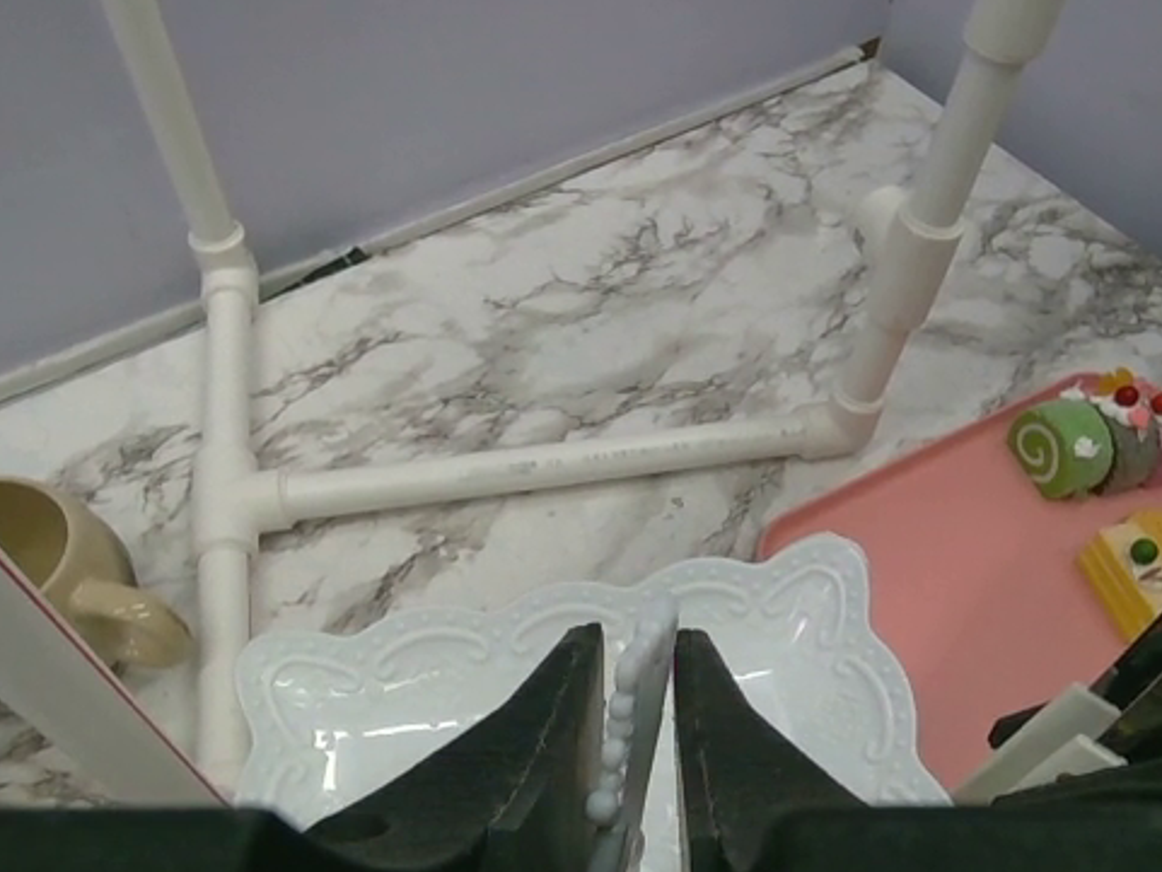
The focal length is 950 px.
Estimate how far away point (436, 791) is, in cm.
8.3
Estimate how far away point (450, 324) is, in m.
0.631
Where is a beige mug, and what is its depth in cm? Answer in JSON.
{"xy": [71, 554], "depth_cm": 41.4}
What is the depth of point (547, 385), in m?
0.609
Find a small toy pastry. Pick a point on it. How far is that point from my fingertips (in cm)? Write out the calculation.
Where the fingertips would meet: at (638, 648), depth: about 14.9 cm
Small toy pastry: at (1056, 438), depth: about 56.5 cm
Ahead = object depth - fingertip depth = 56.5 - 14.9 = 41.6 cm
Right of the fingertips: about 23.1 cm
Down from the fingertips: about -7.3 cm
Straight-line distance = sqrt(ahead^2 + right^2 + down^2) = sqrt(41.6^2 + 23.1^2 + (-7.3)^2) = 48.1 cm
